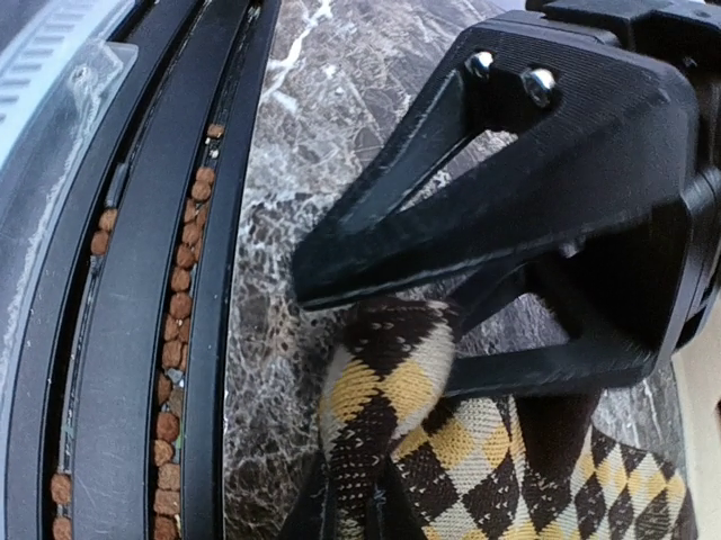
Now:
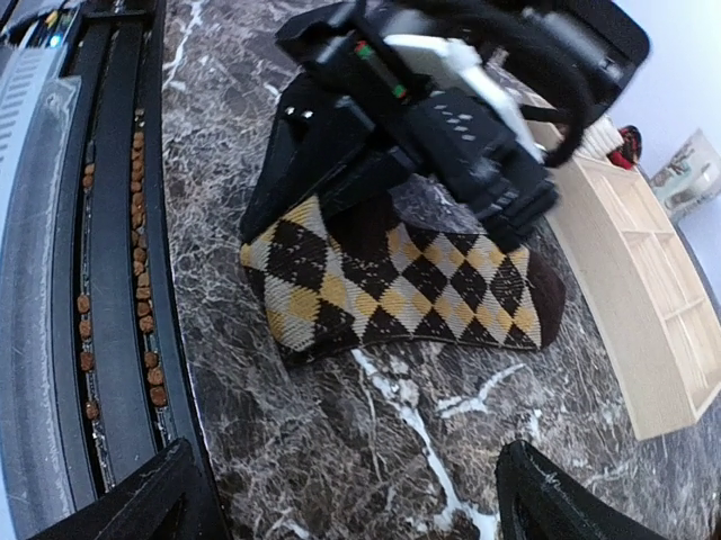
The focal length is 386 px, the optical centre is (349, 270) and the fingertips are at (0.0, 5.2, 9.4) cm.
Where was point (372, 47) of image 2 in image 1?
out of view
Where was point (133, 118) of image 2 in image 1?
[202, 139]
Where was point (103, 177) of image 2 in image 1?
[126, 246]
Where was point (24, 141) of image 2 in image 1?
[19, 135]
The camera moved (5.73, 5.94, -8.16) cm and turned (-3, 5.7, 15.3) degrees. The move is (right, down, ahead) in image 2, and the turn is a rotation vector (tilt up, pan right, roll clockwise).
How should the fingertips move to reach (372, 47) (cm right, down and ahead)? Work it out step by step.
In image 1: out of view, so can't triangulate
Depth ~ 13.2 cm
Right of the camera ~ 0.9 cm
Down from the camera ~ -8.6 cm
From the fingertips = (right, down, depth) - fingertips = (0.9, -8.6, 13.2) - (0.0, 5.2, 9.4) = (0.9, -13.8, 3.8) cm
Would closing now pinch that exact spot? no
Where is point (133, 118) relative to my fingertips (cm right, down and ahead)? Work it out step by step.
In image 1: (202, 139)
Lens distortion: too large to triangulate
Depth ~ 20.7 cm
Right of the camera ~ -13.8 cm
Down from the camera ~ -9.7 cm
From the fingertips = (right, down, depth) - fingertips = (-13.8, -9.7, 20.7) - (0.0, 5.2, 9.4) = (-13.8, -14.9, 11.3) cm
Would closing now pinch that exact spot? no
